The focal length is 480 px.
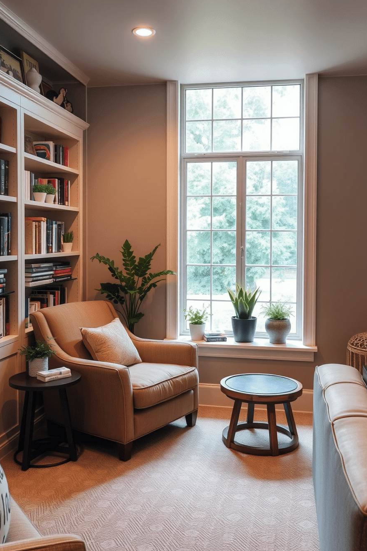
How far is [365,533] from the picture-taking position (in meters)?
1.10

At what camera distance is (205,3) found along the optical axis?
2.63m

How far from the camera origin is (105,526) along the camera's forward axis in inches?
88.2

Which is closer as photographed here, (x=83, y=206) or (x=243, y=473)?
(x=243, y=473)

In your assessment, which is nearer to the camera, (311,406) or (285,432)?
(285,432)

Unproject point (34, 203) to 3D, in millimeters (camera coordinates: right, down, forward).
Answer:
(-1013, -490, 3213)

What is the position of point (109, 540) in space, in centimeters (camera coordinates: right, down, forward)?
(-33, 117, 213)

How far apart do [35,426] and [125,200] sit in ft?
6.35

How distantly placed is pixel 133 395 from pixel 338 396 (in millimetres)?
1444

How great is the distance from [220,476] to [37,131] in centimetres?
277

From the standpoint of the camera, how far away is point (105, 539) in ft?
7.01

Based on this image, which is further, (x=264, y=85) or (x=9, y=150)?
(x=264, y=85)

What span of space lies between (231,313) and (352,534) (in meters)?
3.04

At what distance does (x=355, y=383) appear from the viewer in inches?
78.7

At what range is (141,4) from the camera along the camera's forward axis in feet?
8.62

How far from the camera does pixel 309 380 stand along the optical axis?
3.90 m

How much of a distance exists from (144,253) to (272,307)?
3.86ft

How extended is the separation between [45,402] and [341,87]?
327cm

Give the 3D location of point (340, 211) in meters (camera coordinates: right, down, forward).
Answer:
(1.26, -0.51, 3.82)

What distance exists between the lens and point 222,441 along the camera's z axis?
3.23m

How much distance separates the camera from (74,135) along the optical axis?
385 cm
